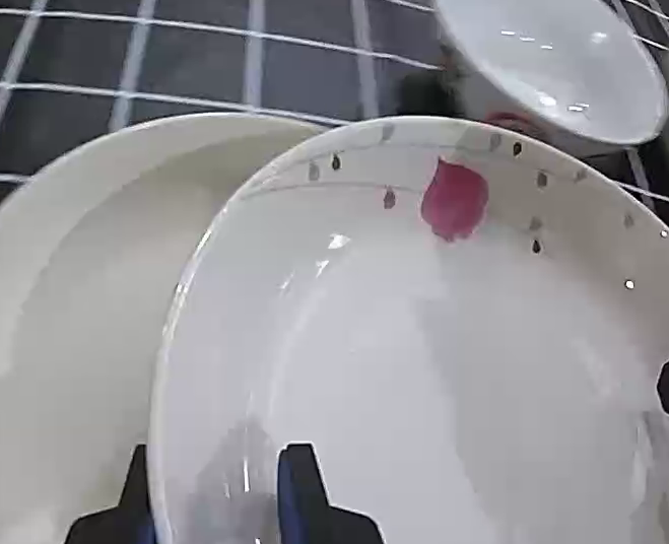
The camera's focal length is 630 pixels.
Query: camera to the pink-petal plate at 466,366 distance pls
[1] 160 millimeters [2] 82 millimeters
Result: [1] 160 millimeters
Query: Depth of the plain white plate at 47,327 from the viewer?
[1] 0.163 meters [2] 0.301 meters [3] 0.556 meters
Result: [1] 0.163 meters
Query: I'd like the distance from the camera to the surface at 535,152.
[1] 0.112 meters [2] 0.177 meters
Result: [2] 0.177 meters
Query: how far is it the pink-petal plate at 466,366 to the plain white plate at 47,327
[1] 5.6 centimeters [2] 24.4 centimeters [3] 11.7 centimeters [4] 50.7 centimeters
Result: [3] 11.7 centimeters
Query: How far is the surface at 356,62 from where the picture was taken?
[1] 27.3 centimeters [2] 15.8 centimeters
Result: [1] 27.3 centimeters
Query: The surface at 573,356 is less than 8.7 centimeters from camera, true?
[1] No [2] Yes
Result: [1] No
